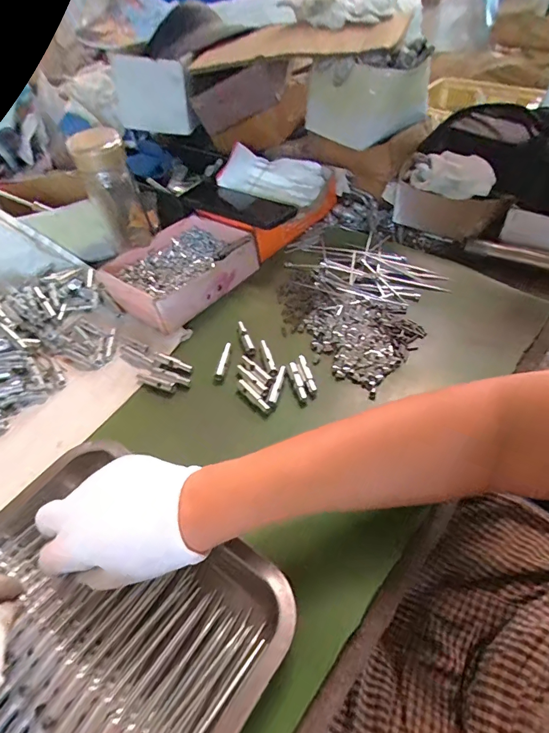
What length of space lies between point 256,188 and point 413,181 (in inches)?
9.12

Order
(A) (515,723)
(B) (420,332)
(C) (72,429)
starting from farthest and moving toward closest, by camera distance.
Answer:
1. (B) (420,332)
2. (C) (72,429)
3. (A) (515,723)

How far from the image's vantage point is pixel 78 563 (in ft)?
0.87

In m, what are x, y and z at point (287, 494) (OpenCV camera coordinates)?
(0.009, 0.089, 0.287)

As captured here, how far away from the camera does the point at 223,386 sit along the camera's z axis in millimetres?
461

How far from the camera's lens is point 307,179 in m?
0.64

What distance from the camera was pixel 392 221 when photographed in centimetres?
63.1

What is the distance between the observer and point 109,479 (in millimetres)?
293

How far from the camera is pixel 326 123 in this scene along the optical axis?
2.016 ft

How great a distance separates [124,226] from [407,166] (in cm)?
41.8

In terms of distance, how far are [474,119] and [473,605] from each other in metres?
0.61

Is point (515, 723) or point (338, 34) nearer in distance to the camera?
point (515, 723)

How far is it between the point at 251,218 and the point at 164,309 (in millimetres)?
257

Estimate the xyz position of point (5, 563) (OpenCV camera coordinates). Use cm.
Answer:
(-21.7, 15.9, 33.1)

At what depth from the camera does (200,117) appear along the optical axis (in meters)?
0.67

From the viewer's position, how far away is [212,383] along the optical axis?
465 millimetres

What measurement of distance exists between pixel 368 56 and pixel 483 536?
586mm

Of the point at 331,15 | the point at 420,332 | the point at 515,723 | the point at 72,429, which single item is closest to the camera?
the point at 515,723

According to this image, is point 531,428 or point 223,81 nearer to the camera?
point 531,428

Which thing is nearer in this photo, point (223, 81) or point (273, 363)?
point (273, 363)

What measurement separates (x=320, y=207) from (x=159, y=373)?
14.21 inches

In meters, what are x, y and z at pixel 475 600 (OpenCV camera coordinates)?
(0.224, 0.261, 0.458)

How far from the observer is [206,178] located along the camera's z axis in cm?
66.2
